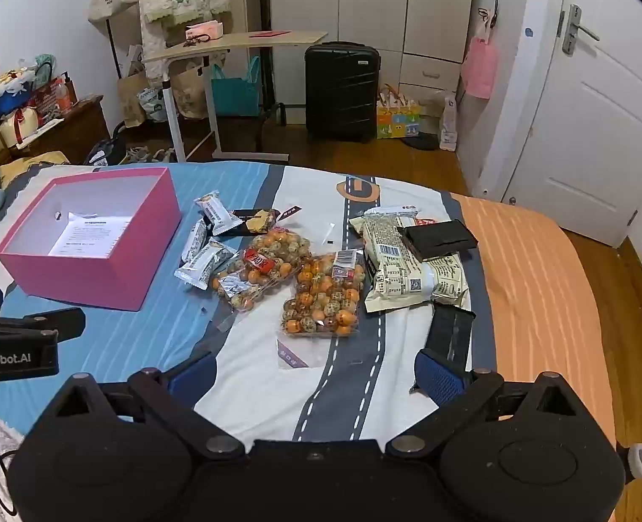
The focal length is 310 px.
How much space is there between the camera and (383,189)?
0.569 meters

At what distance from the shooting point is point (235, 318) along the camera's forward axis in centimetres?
37.1

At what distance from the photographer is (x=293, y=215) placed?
0.514 meters

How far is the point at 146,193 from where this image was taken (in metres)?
0.470

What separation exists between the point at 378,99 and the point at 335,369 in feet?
5.157

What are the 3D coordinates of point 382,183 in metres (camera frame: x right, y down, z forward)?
(0.117, -0.149, 0.591)

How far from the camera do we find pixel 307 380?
0.315 metres

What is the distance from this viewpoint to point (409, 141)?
63.67 inches

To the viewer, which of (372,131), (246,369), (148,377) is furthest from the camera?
(372,131)

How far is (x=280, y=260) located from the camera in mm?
400

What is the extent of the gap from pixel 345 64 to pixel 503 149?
2.589 feet

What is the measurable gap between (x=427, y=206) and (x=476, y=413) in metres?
0.513

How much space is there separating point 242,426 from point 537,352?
0.364 meters

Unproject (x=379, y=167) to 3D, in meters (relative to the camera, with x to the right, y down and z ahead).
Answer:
(0.279, -0.446, 1.450)

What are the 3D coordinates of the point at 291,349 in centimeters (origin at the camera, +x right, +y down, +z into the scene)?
(-3.3, 9.7, 34.1)

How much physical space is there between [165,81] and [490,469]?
3.794 feet

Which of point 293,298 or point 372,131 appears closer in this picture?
point 293,298

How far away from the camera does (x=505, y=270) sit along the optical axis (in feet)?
1.383

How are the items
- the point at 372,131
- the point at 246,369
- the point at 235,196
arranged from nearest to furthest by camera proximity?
the point at 246,369, the point at 235,196, the point at 372,131

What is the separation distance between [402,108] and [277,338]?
1.578 m

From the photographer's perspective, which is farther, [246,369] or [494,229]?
[494,229]

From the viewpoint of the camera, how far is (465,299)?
1.260 feet

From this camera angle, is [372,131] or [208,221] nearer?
[208,221]
